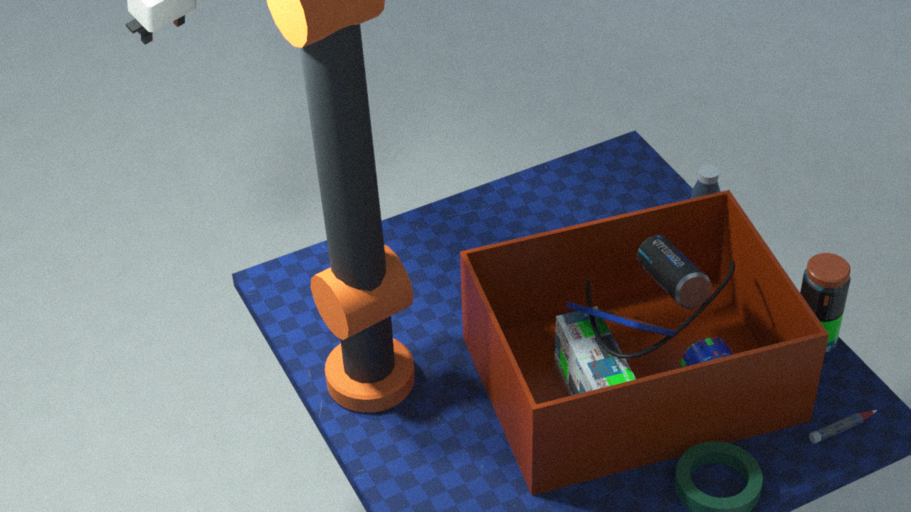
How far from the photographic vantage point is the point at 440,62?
4160mm

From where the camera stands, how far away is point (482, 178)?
12.439 ft

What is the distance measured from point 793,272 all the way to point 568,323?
1627mm

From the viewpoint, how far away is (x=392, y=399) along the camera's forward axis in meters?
2.040

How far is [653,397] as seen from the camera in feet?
6.164

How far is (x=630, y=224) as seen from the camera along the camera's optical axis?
2.088 metres

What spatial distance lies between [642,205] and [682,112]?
1677 mm

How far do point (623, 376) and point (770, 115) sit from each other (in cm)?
216.0

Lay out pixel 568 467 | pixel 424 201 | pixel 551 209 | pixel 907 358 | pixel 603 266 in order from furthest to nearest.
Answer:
pixel 424 201
pixel 907 358
pixel 551 209
pixel 603 266
pixel 568 467

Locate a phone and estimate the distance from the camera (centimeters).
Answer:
[620,319], 190.5 centimeters

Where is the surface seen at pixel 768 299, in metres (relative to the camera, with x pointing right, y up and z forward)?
(0.430, -0.059, 2.047)

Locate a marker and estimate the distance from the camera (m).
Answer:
[839, 427], 1.991 m

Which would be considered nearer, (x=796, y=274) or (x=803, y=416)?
(x=803, y=416)

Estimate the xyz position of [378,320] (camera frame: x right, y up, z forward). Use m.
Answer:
(-0.101, -0.085, 1.956)

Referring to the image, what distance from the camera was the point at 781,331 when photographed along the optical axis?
6.656 feet

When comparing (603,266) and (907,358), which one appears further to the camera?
(907,358)

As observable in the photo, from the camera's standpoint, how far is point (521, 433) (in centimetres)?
191.5

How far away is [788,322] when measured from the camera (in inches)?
78.62

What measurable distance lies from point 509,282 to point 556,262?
7.2cm
